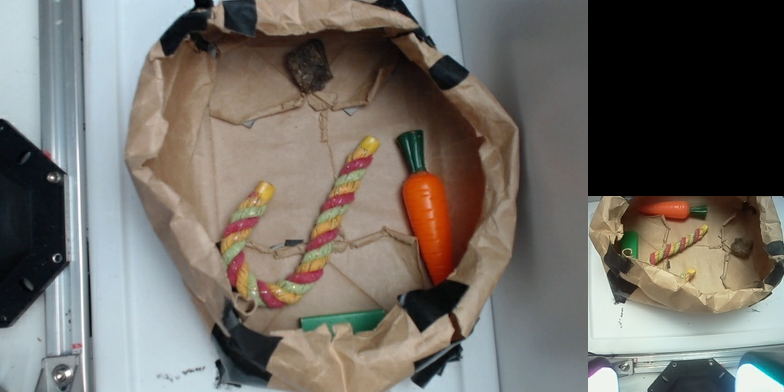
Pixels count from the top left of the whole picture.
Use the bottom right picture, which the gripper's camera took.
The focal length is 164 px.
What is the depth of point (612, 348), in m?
0.289
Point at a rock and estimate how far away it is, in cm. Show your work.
Location: (741, 246)
Edges: (731, 244), (751, 250)
Size in pixels = sqrt((751 - 731)^2 + (250 - 244)^2) = 21 px
True size: about 3.6 cm
Depth = focal length * true size / size in pixels = 164 * 3.6 / 21 = 28.1 cm
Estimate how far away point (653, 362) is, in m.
0.285
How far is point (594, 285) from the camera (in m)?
0.300
